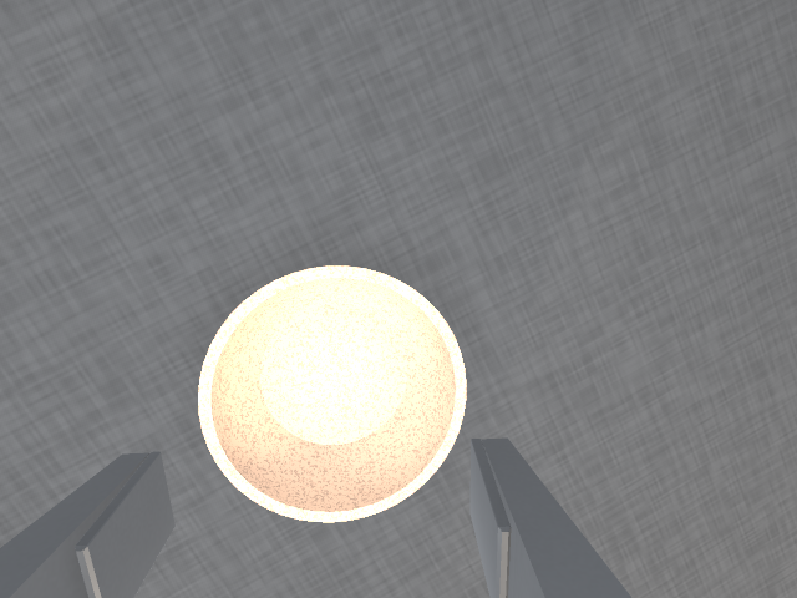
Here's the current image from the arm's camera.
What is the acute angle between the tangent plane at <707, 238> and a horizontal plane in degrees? 0
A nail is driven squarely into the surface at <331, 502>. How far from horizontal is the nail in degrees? 7
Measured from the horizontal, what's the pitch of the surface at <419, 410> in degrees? 55
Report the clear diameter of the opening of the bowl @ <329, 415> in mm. 103
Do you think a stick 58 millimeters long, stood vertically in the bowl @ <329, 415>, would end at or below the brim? no
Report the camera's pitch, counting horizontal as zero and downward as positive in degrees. 78
